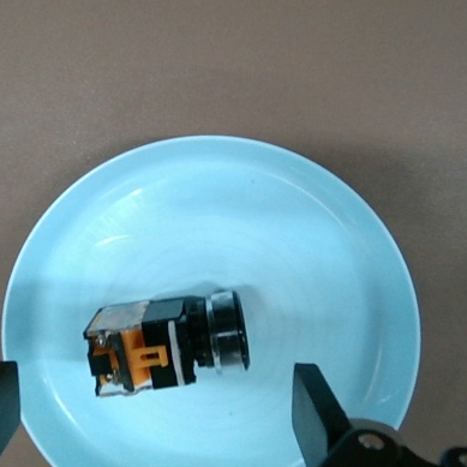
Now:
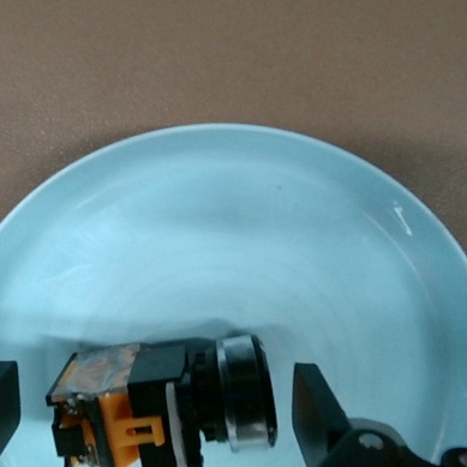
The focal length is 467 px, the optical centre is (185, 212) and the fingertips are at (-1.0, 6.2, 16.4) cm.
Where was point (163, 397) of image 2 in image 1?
[167, 331]
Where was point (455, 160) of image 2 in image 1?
[386, 159]
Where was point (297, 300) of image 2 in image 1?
[268, 267]
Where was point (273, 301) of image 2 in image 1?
[249, 268]
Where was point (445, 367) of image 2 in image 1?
[379, 318]
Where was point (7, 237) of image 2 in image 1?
[50, 222]
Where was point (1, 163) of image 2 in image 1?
[43, 166]
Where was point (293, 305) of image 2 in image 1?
[265, 271]
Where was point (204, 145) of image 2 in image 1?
[196, 151]
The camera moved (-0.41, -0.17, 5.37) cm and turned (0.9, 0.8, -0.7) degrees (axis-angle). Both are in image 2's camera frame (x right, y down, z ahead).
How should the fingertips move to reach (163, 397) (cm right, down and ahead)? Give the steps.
Same point in image 1: (167, 331)
Lens distortion: small
With the camera's turn undone = (167, 331) rotated by (-0.9, -0.8, 0.7) degrees = (159, 339)
Disparity in y = 339 − 397 = -58 px
Pixels from centre = 339 − 212 = 127 px
Depth = (focal length × move down − pixels from centre × move ahead) ÷ disparity = (467 × (-0.17) − 127 × 5.37) ÷ (-58) = (-79.39 − 681.99) ÷ (-58) = -761.38 ÷ (-58) = 13.1 cm
Right of the camera = (x − centre x) × depth ÷ focal length = (163 − 185) × 13.1 ÷ 467 = -0.6 cm
Down from the camera = (y − centre y) × depth ÷ focal length = (397 − 212) × 13.1 ÷ 467 = 5.2 cm
Offset = (right, down, depth) − fingertips = (-0.6, 5.2, 13.1) − (-1.0, 6.2, 16.4) = (0.4, -1.0, -3.3) cm
Between the fingers? maybe
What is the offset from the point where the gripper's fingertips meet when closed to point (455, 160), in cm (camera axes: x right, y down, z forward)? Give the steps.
Same point in image 1: (386, 159)
Lens distortion: small
With the camera's turn undone = (386, 159) rotated by (-0.9, -0.8, 0.7) degrees = (379, 169)
Disparity in x = 379 − 455 = -76 px
Pixels from centre = 379 − 185 = 194 px
Depth = (focal length × move right − pixels from centre × move ahead) ÷ disparity = (467 × (-0.41) − 194 × 5.37) ÷ (-76) = (-191.47 − 1041.78) ÷ (-76) = -1233.25 ÷ (-76) = 16.2 cm
Right of the camera = (x − centre x) × depth ÷ focal length = (455 − 185) × 16.2 ÷ 467 = 9.4 cm
Down from the camera = (y − centre y) × depth ÷ focal length = (160 − 212) × 16.2 ÷ 467 = -1.8 cm
Offset = (right, down, depth) − fingertips = (9.4, -1.8, 16.2) − (-1.0, 6.2, 16.4) = (10.4, -8.0, -0.2) cm
Between the fingers? no
